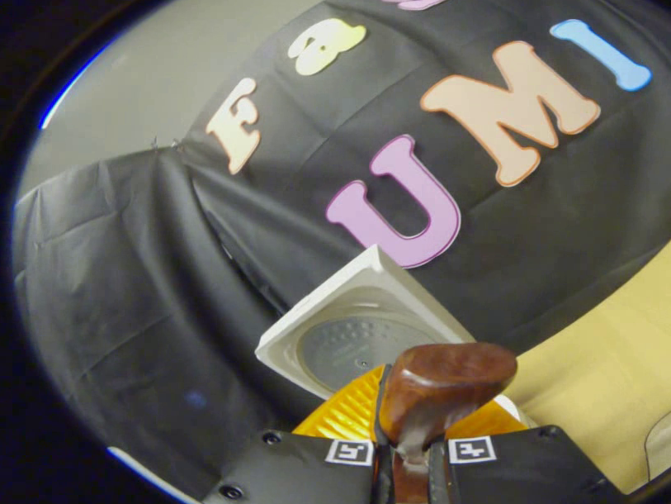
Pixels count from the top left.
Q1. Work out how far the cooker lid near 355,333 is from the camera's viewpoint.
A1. 25.0 cm.

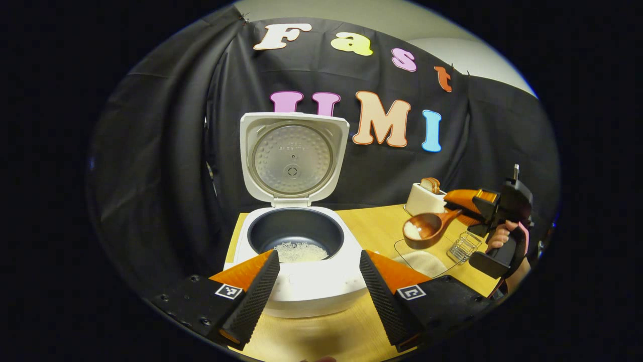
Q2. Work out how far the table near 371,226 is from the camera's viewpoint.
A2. 59.2 cm.

